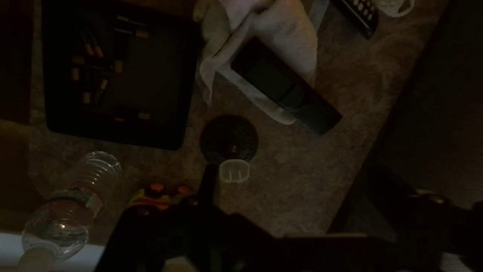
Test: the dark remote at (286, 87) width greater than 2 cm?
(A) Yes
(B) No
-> A
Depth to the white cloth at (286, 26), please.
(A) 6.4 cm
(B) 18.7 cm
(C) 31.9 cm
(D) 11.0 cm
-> C
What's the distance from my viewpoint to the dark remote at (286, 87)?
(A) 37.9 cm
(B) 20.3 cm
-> A
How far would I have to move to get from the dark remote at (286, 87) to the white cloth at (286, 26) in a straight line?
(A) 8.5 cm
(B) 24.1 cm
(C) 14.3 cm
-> A
